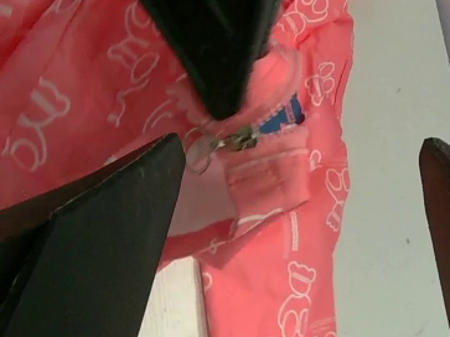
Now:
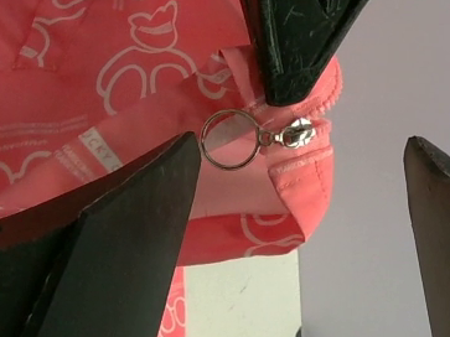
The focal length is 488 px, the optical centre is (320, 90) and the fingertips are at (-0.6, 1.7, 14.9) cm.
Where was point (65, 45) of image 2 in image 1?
[132, 109]
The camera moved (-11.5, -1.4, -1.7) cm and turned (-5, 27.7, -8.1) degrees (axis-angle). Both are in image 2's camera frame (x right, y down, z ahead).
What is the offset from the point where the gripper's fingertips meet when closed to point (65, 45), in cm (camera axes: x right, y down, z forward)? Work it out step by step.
Same point in image 1: (132, 109)
Lens distortion: small
With the camera's turn undone = (132, 109) rotated by (5, -27.7, 8.1) degrees = (-235, 5)
Parallax in x = -235 - 65 = -300 px
Pixels from centre = -235 - 320 = -555 px
Depth = (focal length * move right - pixels from centre * move ahead) / parallax = (488 * (-11.5) - (-555) * (-1.7)) / (-300) = (-5612 - 943.5) / (-300) = -6555.5 / (-300) = 21.9 cm
Right of the camera = (x - centre x) * depth / focal length = (65 - 320) * 21.9 / 488 = -11.4 cm
Down from the camera = (y - centre y) * depth / focal length = (45 - 90) * 21.9 / 488 = -2.0 cm
From the fingertips = (right, down, depth) - fingertips = (-11.4, -2.0, 21.9) - (-0.6, 1.7, 14.9) = (-10.8, -3.7, 7.0) cm
Between the fingers? no
